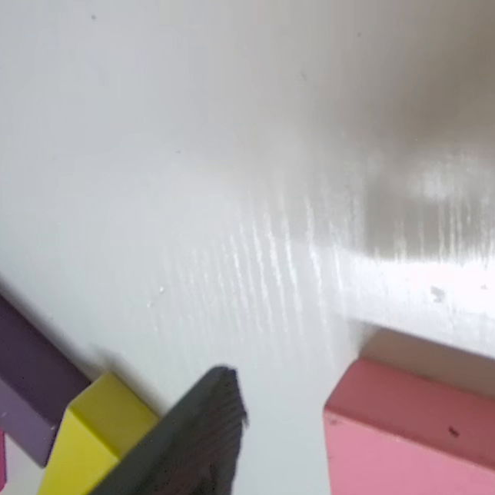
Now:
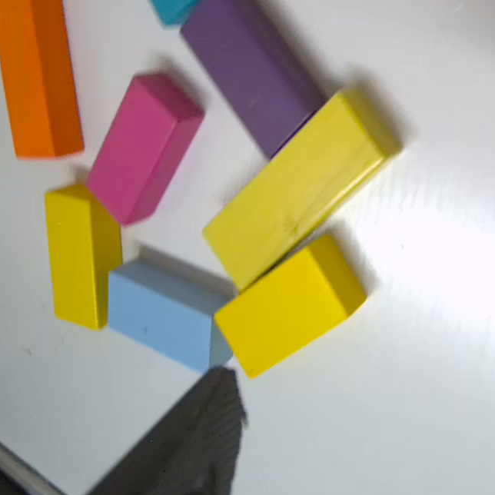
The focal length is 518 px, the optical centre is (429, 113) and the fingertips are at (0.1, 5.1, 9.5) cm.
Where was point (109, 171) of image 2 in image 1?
out of view
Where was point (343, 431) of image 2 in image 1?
out of view
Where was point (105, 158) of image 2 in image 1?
out of view
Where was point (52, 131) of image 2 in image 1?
out of view
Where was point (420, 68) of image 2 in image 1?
[159, 348]
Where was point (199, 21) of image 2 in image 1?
out of view
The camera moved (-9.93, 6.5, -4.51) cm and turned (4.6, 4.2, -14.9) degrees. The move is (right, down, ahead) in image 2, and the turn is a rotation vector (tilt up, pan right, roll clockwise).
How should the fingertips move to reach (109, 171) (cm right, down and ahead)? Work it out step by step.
Same point in image 1: out of view, so can't triangulate
Depth ≈ 22.1 cm
Right of the camera ≈ -13.7 cm
Down from the camera ≈ 2.3 cm
From the fingertips = (right, down, depth) − fingertips = (-13.7, 2.3, 22.1) − (0.1, 5.1, 9.5) = (-13.8, -2.8, 12.6) cm
Between the fingers? no
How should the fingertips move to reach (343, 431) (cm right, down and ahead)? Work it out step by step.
Same point in image 1: out of view, so can't triangulate
Depth ≈ 21.3 cm
Right of the camera ≈ -3.6 cm
Down from the camera ≈ 12.2 cm
From the fingertips = (right, down, depth) − fingertips = (-3.6, 12.2, 21.3) − (0.1, 5.1, 9.5) = (-3.7, 7.1, 11.8) cm
Between the fingers? no
